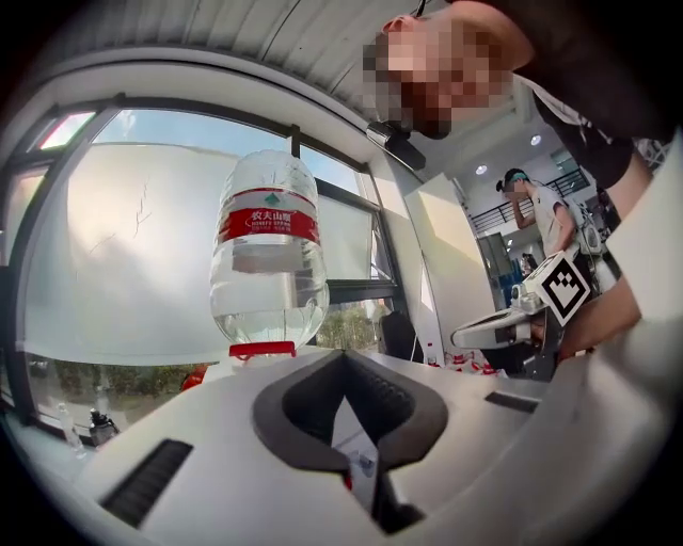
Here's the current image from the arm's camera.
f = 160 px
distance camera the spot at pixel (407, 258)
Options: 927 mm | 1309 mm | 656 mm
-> 1309 mm
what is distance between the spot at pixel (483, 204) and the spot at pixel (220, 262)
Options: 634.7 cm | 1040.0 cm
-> 634.7 cm
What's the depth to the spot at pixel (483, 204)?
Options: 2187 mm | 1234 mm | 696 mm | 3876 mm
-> 3876 mm
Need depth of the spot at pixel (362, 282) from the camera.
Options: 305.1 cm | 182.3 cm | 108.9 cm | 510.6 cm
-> 108.9 cm
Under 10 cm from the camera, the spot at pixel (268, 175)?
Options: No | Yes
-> No
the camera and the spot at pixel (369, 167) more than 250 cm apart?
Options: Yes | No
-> No
